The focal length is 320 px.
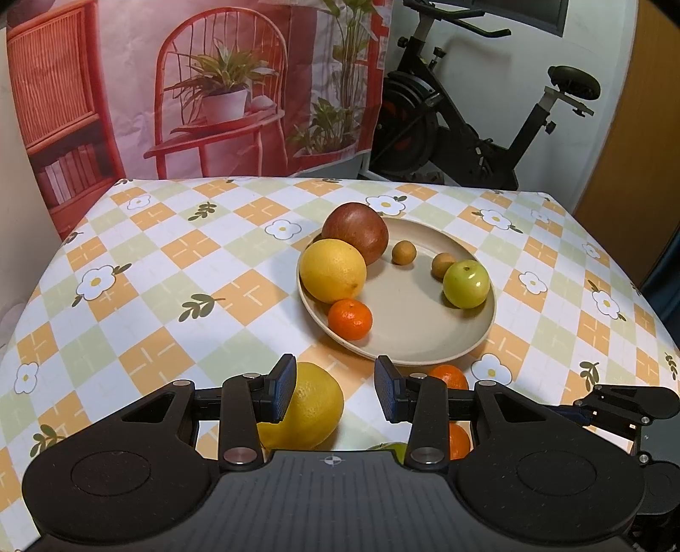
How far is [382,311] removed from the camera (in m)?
0.29

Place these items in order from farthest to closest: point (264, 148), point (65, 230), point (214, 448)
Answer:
point (264, 148) > point (65, 230) > point (214, 448)

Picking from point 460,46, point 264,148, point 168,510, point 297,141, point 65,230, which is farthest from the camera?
point 460,46

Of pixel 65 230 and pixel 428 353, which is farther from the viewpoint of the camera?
pixel 65 230

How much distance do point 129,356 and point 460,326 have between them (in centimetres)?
30.6

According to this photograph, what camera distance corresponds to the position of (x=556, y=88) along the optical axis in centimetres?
81.1

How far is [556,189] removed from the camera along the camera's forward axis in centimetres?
114.6

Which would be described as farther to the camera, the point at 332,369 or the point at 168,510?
the point at 332,369

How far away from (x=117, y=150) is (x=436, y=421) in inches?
31.18

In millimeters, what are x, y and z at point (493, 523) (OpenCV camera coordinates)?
(28, 41, 38)

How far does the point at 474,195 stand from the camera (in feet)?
1.63

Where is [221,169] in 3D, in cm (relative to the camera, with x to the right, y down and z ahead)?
(-32.4, -34.2, 83.7)

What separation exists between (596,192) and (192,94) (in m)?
1.10

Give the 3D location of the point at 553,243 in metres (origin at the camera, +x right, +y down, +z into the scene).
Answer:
(0.351, -0.070, 0.416)

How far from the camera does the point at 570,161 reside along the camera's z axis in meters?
1.03

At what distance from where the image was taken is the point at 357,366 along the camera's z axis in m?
0.25

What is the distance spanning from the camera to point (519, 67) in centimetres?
94.8

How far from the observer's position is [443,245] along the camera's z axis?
351mm

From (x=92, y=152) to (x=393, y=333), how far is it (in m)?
0.72

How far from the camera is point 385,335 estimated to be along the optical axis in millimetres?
273

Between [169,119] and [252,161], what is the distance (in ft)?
1.04

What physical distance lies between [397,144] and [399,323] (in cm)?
125.2

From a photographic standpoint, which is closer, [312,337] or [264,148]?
[312,337]
